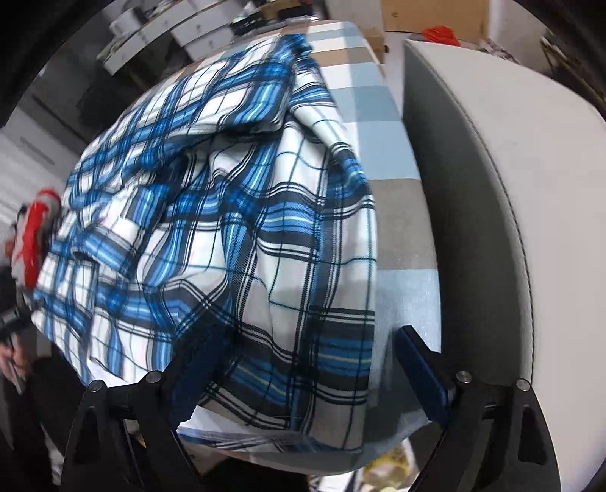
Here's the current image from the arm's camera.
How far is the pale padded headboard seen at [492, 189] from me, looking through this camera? Seen from the camera, the pale padded headboard seen at [492, 189] lies at a depth of 8.5 centimeters.
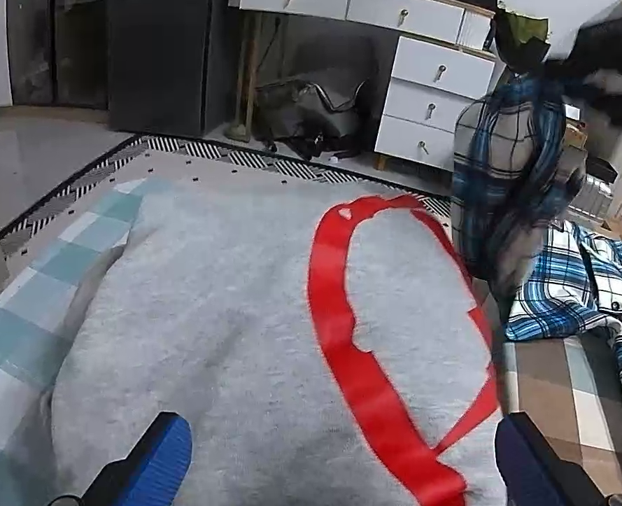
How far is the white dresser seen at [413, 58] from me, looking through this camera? Seen from the camera, the white dresser seen at [413, 58] lies at a depth of 127.9 centimeters.
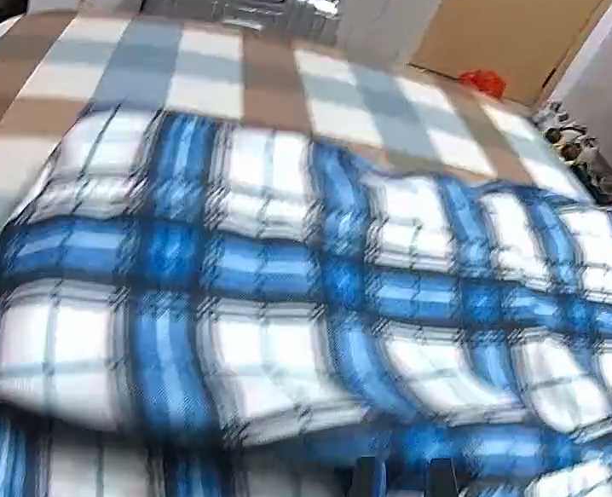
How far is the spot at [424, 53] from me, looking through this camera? Seen from the camera, the spot at [424, 53] lies at a depth of 191.7 centimeters.
